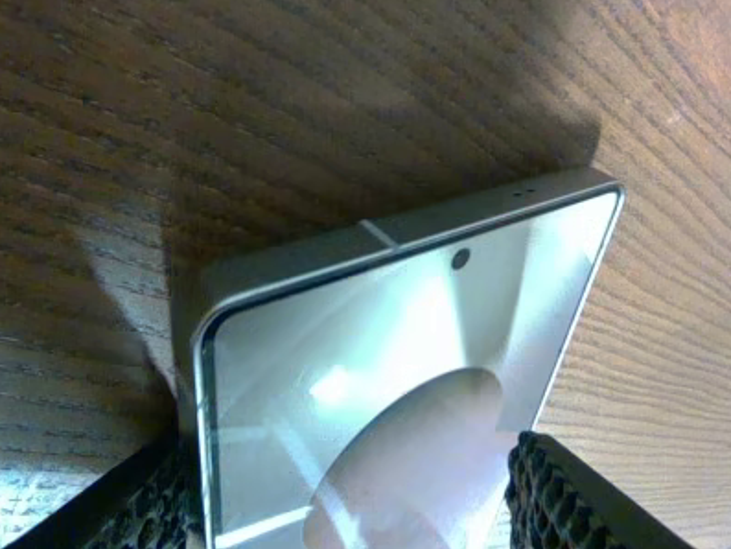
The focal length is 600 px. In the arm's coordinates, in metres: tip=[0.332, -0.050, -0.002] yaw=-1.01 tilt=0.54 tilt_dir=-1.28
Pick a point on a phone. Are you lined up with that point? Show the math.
Phone: pixel (374, 336)
Spot straight below the gripper: (340, 457)
Error right in the picture ≈ 0.005 m
Error up in the picture ≈ 0.024 m
Picture right, in the arm's axes = (cos(yaw), sin(yaw)) = (cos(-1.01), sin(-1.01)) = (0.532, -0.847)
Picture up, in the arm's axes = (-sin(yaw), cos(yaw)) = (0.847, 0.532)
Move = error right · picture right + error up · picture up = 0.005 · (0.532, -0.847) + 0.024 · (0.847, 0.532) = (0.023, 0.009) m
New position = tip + move = (0.332, -0.050) + (0.023, 0.009) = (0.355, -0.041) m
Length of the move = √(0.023² + 0.009²) = 0.025 m
Lined up (within 0.02 m)? 0.025 ≥ 0.02, so no
